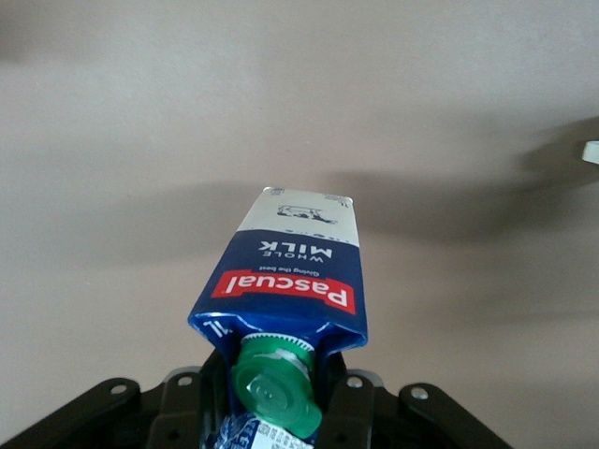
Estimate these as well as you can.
Question: Give a pixel on the milk, and its distance along the optical axis in cm. Don't guess: give "null" if it isn't shown.
Answer: (x=289, y=270), 16.3 cm

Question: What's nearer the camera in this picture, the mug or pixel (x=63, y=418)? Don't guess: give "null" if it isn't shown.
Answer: null

Question: Which of pixel (x=80, y=232) and pixel (x=528, y=157) is at the greater distance from the camera?
Answer: pixel (x=80, y=232)

Question: Is pixel (x=456, y=338) or is pixel (x=251, y=317) the farther one from the camera?
Answer: pixel (x=456, y=338)

